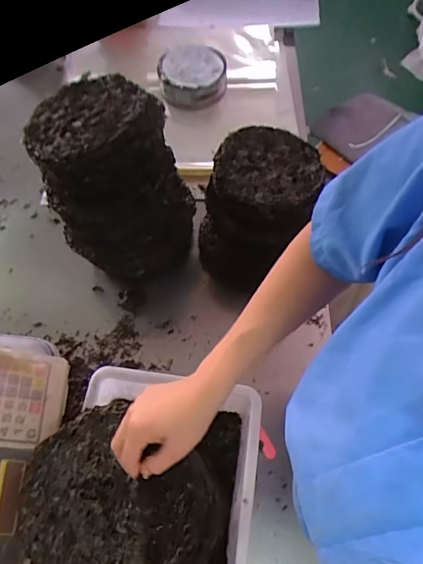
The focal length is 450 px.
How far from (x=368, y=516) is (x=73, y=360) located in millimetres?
698

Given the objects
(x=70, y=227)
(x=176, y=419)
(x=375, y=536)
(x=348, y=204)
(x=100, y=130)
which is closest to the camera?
(x=375, y=536)

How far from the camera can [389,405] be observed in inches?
10.59

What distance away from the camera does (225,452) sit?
0.776 m

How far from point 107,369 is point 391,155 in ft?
1.786

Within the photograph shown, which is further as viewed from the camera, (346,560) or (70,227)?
(70,227)

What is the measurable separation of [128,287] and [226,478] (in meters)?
0.407

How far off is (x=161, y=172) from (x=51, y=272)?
37.2 cm

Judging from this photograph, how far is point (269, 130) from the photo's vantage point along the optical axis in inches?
34.66

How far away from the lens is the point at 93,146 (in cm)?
63.7

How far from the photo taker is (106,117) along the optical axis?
675mm

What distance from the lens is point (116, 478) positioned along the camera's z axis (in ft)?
1.743

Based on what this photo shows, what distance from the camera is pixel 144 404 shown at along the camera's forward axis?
1.579 ft

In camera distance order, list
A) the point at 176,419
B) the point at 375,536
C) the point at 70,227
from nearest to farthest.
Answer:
the point at 375,536
the point at 176,419
the point at 70,227

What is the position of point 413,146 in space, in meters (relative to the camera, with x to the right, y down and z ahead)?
(0.153, -0.103, 0.343)

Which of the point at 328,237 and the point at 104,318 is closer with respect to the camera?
the point at 328,237

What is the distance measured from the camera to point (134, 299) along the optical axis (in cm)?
92.8

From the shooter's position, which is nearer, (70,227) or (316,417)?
(316,417)

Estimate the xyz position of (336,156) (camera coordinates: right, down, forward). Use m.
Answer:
(0.395, -0.395, 1.422)

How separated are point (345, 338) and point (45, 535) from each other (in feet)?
1.315

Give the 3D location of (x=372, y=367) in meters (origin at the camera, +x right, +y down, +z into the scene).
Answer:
(0.102, 0.054, 0.285)

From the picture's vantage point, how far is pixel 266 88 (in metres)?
1.245

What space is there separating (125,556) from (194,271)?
57.5 cm
